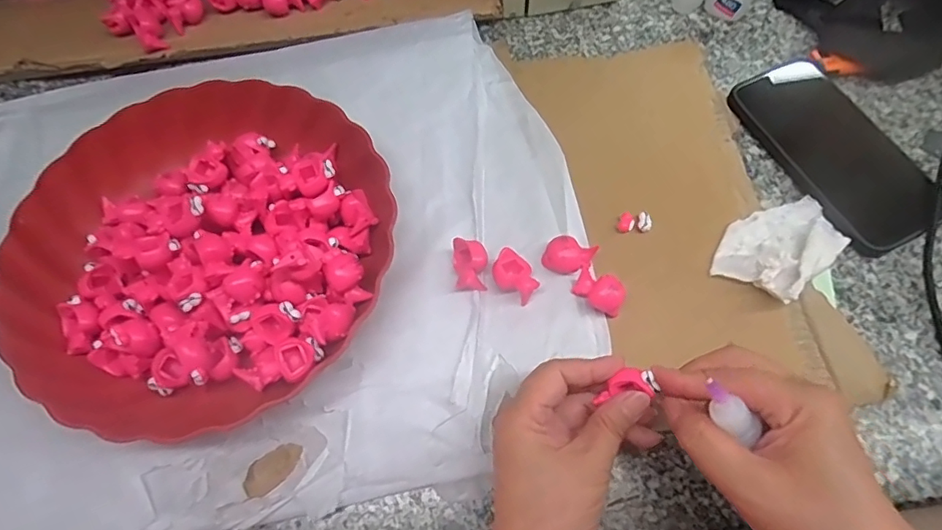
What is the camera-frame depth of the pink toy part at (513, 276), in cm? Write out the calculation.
Edge pixels: (495, 260), (535, 290)
Physical size parallel to the image plane ≈ 3.3 cm
Size in the image = √((535 - 495)² + (290 - 260)²) = 50 px
Focal length ≈ 530 px
Distance from the camera = focal length × physical size / size in the image = 530 × 3.3 / 50 = 35.0 cm
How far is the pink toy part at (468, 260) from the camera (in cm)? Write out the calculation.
Edge pixels: (470, 239), (470, 290)
Physical size parallel to the image plane ≈ 3.3 cm
Size in the image = 290 - 239 = 51 px
Distance from the camera = focal length × physical size / size in the image = 530 × 3.3 / 51 = 34.3 cm
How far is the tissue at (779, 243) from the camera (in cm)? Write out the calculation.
Edge pixels: (718, 276), (808, 195)
Physical size parallel to the image plane ≈ 8.3 cm
Size in the image = √((808 - 718)² + (276 - 195)²) = 121 px
Distance from the camera = focal length × physical size / size in the image = 530 × 8.3 / 121 = 36.4 cm
